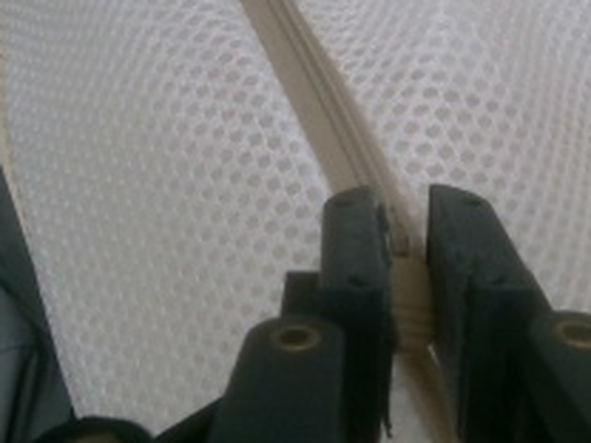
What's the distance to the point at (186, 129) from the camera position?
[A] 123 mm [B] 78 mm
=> A
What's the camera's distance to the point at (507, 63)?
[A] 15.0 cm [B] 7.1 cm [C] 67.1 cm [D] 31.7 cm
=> A
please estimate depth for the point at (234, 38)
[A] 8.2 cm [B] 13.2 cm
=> B
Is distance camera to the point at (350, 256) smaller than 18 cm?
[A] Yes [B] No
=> A
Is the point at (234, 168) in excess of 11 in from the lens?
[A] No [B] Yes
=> A
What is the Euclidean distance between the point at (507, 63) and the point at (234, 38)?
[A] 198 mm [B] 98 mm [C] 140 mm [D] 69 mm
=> D
